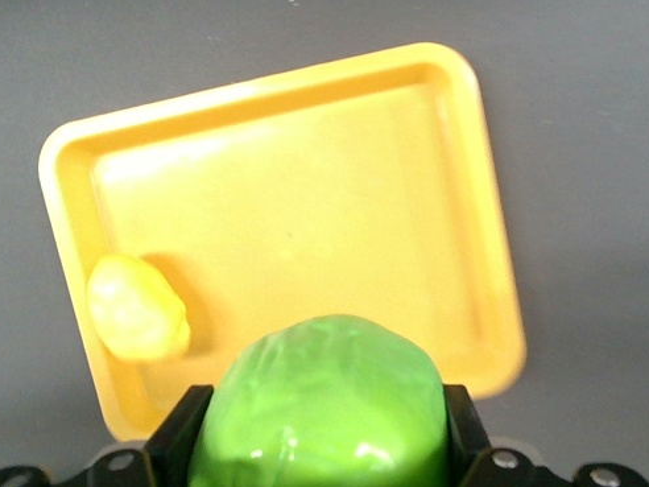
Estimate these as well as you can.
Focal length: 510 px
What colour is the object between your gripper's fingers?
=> The object between your gripper's fingers is green.
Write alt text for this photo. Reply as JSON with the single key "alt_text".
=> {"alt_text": "A robot gripper holds a shiny green object above a yellow tray with a small yellow item inside."}
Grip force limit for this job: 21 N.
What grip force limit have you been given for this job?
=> 21 N
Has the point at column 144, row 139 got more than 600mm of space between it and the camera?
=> no
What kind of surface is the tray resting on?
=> A plain grey surface
